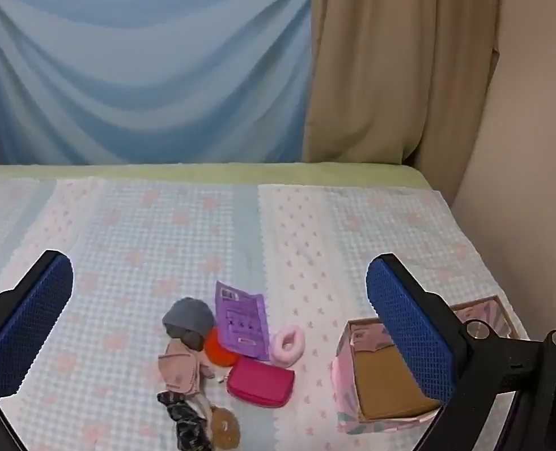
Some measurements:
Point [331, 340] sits 65.5 cm from the camera.
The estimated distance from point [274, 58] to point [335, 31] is 22.1 cm.
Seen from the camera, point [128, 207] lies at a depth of 94.7 cm.
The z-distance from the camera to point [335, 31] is 86.2 cm.
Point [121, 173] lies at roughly 106.2 cm from the camera.
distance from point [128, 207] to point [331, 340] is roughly 67.3 cm
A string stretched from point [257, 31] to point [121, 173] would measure 64.1 cm.
